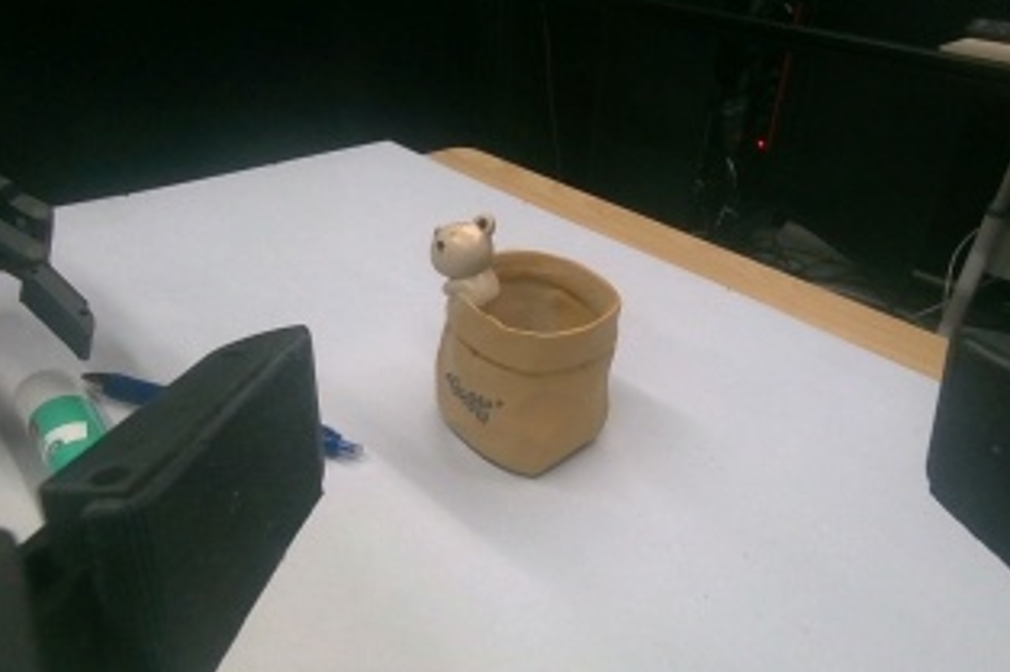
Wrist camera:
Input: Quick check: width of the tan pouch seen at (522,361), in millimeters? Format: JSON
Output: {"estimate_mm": 79}
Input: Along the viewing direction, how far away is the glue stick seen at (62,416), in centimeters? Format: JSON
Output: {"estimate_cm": 28.9}
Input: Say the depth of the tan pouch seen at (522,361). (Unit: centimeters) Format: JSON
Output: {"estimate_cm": 28.2}
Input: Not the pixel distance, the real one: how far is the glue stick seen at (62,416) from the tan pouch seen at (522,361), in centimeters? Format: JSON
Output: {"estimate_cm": 19.3}
